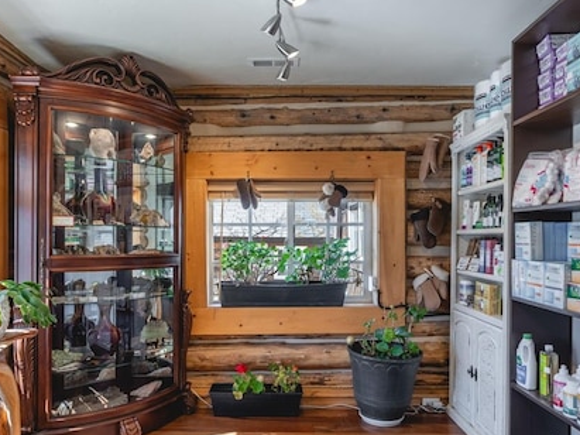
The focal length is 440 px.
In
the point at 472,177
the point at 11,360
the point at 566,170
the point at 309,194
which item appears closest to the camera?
the point at 566,170

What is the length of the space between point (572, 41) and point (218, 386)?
3.08 m

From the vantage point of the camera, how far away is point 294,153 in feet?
11.3

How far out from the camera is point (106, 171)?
2934 mm

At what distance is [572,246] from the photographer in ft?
6.79

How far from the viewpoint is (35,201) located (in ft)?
8.45

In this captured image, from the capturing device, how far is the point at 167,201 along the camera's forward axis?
10.5 feet

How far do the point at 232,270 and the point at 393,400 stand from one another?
151cm

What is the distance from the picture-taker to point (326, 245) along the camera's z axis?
3.51m

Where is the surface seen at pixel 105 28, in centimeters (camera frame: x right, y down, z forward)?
(-106, -108, 264)

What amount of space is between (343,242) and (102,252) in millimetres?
1733

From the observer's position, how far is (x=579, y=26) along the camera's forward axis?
2268 millimetres

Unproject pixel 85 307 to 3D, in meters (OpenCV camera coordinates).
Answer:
(-1.31, 0.58, 2.84)

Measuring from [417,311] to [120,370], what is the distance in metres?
2.13

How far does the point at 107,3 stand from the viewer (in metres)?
2.36

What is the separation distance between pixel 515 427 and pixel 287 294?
174cm

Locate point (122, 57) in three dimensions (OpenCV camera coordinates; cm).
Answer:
(-106, -101, 290)

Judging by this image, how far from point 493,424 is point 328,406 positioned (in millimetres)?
1242

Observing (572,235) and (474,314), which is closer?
(572,235)

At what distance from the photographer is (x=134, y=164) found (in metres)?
3.07

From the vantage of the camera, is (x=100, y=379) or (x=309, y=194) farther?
(x=309, y=194)

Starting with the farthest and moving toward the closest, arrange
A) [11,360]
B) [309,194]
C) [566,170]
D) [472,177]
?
1. [309,194]
2. [472,177]
3. [11,360]
4. [566,170]

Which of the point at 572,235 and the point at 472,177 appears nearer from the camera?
the point at 572,235
